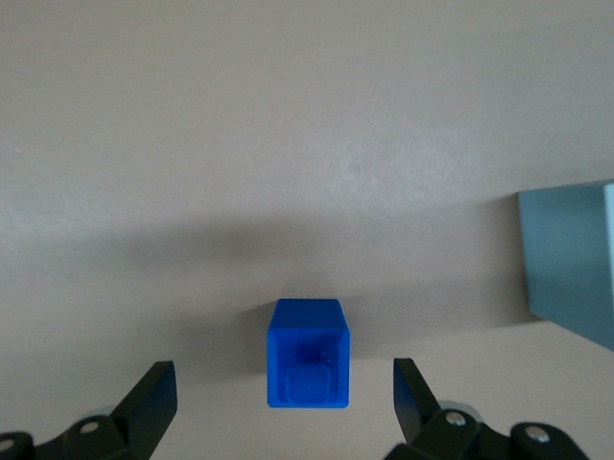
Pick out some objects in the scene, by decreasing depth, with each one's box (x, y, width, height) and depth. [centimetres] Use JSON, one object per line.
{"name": "light blue box", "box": [519, 179, 95, 172], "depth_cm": 21.5}
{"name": "blue plastic box", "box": [267, 299, 83, 109], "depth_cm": 20.4}

